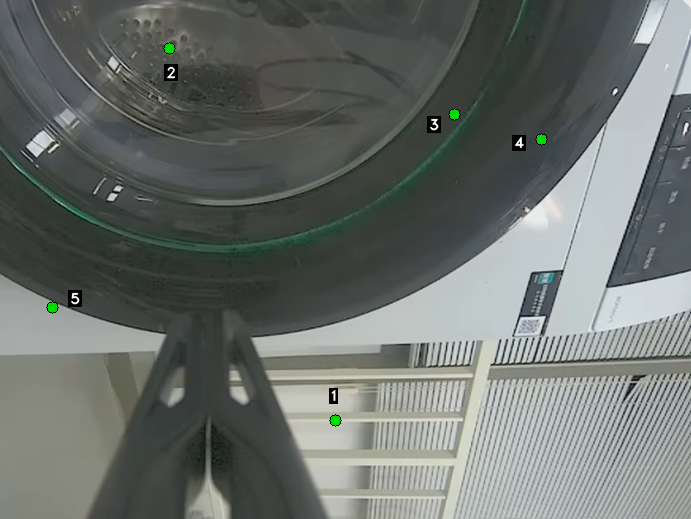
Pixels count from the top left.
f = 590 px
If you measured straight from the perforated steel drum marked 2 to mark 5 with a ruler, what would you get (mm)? approximately 237 millimetres
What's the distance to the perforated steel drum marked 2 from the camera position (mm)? approximately 362 millimetres
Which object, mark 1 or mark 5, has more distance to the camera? mark 1
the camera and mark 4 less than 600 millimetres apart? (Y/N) Y
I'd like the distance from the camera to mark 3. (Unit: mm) approximately 380 millimetres
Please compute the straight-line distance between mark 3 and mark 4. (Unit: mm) approximately 51 millimetres
